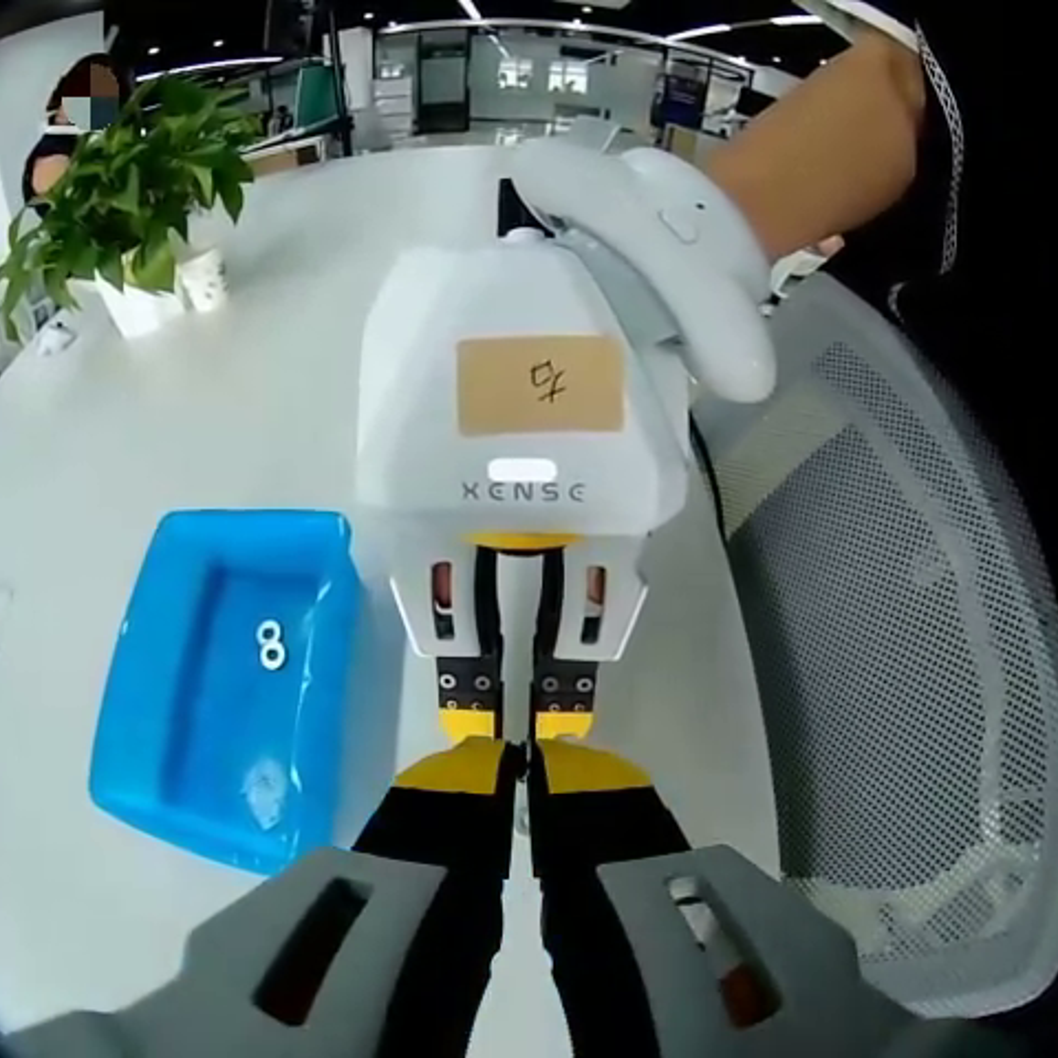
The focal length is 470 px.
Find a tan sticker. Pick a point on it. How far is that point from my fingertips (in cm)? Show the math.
Where the fingertips would meet: at (531, 749), depth ≈ 11.6 cm
Tan sticker: at (545, 384), depth ≈ 6.9 cm
Forward = object depth − fingertip depth = 6.9 − 11.6 = -4.7 cm
Right of the fingertips ≈ 0.1 cm
Down from the fingertips ≈ -8.1 cm
Distance = √(forward² + right² + down²) = √((-4.7)² + 0.1² + (-8.1)²) = 9.4 cm
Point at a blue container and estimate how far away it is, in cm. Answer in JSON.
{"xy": [217, 748], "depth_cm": 18.5}
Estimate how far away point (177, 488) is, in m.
0.28
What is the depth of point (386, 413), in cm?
7.5
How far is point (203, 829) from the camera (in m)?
0.14
